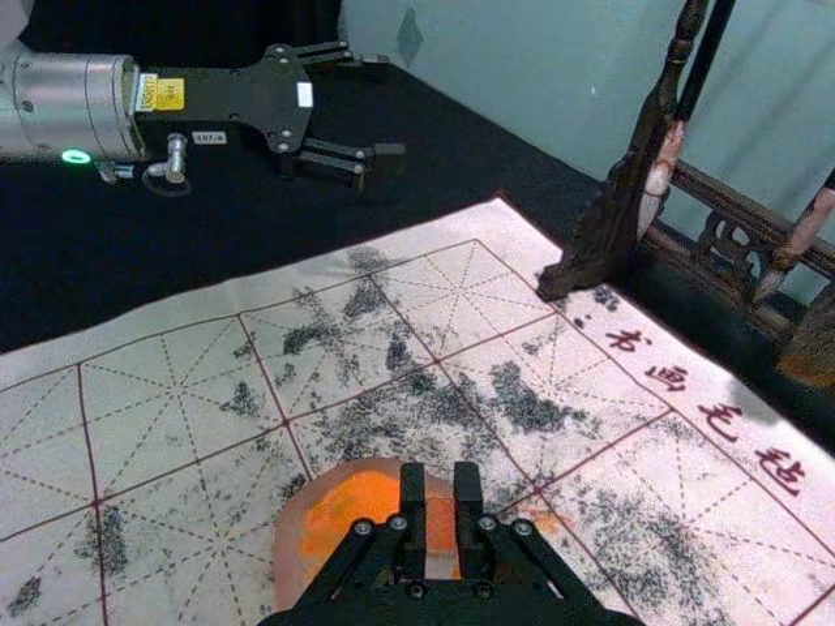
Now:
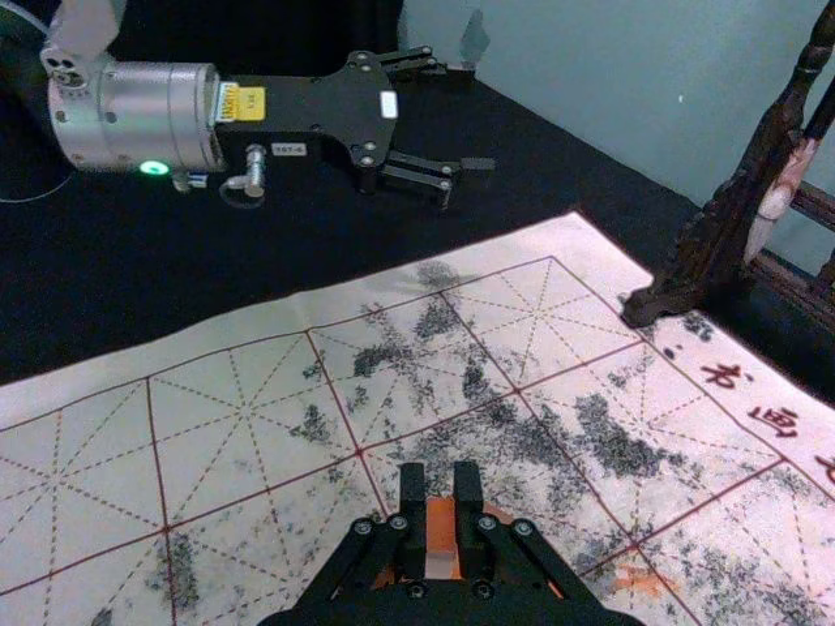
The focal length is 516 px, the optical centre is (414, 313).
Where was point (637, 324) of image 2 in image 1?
[550, 297]
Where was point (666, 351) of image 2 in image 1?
[576, 321]
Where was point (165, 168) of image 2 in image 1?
[86, 157]
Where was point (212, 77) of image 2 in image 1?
[130, 68]
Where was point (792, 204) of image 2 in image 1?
[671, 180]
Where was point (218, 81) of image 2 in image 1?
[138, 72]
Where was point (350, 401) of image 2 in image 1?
[278, 376]
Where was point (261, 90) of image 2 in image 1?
[180, 81]
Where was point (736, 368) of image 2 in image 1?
[637, 333]
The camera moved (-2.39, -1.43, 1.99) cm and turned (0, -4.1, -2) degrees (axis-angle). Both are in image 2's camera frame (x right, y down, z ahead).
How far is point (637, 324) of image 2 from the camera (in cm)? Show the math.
In image 1: (550, 297)
Lens distortion: small
Corrected for the turn = (550, 297) rotated by (0, 4.1, 2) degrees = (591, 302)
Shift in x = 591 - 637 = -46 px
Pixels from centre = 591 - 414 = 177 px
Depth = (focal length · move right - pixels from centre · move ahead) / shift = (516 · (-2.39) - 177 · 1.99) / (-46) = (-1233.24 - 352.23) / (-46) = -1585.47 / (-46) = 34.5 cm
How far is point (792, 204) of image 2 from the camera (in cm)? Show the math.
In image 1: (671, 180)
Lens distortion: small
Corrected for the turn = (671, 180) rotated by (0, 4.1, 2) degrees = (724, 185)
Shift in x = 724 - 792 = -68 px
Pixels from centre = 724 - 414 = 310 px
Depth = (focal length · move right - pixels from centre · move ahead) / shift = (516 · (-2.39) - 310 · 1.99) / (-68) = (-1233.24 - 616.9) / (-68) = -1850.14 / (-68) = 27.2 cm
